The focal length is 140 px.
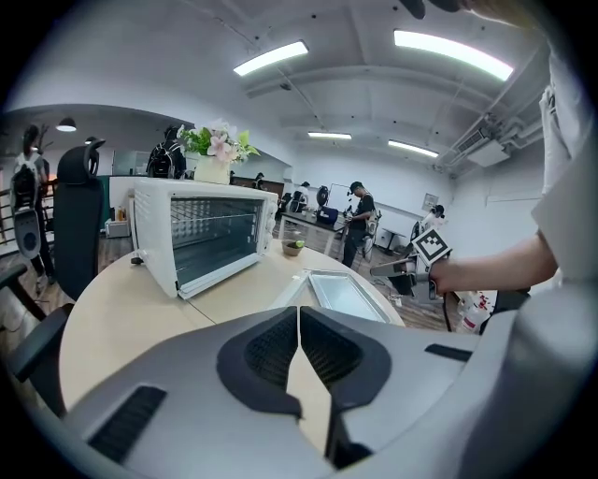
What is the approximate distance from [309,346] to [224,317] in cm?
27.4

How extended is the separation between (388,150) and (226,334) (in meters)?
5.255

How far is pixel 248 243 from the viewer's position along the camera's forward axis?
561mm

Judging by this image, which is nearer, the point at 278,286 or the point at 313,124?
the point at 278,286

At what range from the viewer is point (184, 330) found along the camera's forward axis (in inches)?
8.23

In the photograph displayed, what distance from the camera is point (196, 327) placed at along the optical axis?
22.7 centimetres

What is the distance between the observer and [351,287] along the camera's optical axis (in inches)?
20.33

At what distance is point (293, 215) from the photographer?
1930 millimetres

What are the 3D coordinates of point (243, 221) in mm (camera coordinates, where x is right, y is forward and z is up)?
(-224, 548, 72)

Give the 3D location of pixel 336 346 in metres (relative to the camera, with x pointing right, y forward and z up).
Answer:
(0.022, 0.067, -0.061)

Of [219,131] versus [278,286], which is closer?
[219,131]

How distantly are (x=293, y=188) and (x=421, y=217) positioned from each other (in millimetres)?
4520

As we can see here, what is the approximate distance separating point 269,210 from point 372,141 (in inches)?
183.97

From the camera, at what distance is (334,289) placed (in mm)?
484

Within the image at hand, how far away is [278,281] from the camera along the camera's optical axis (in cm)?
46.5

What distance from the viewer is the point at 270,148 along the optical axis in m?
3.947

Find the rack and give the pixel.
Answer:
(211, 213)

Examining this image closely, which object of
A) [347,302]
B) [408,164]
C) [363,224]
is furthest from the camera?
[408,164]
